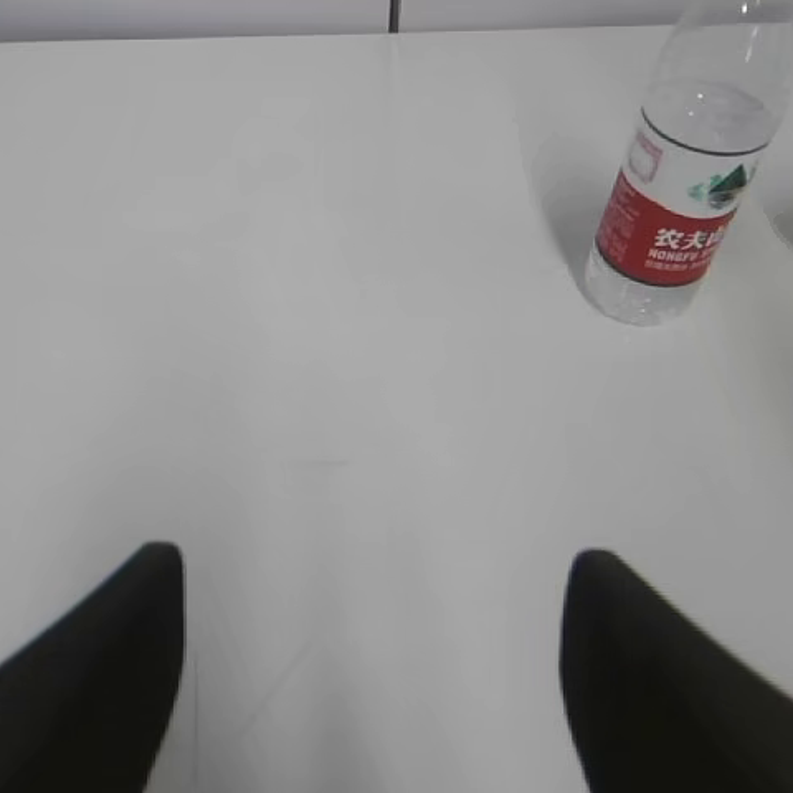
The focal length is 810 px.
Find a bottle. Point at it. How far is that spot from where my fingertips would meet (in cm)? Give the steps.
Where the fingertips would meet: at (387, 592), depth ≈ 12.0 cm
Bottle: at (681, 184), depth ≈ 40.2 cm
Ahead = object depth - fingertip depth = 40.2 - 12.0 = 28.2 cm
Right of the fingertips ≈ 15.0 cm
Down from the fingertips ≈ -12.6 cm
Distance = √(ahead² + right² + down²) = √(28.2² + 15.0² + (-12.6)²) = 34.3 cm
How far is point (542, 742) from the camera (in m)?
0.33
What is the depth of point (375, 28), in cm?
71.6
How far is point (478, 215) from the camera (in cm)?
53.8
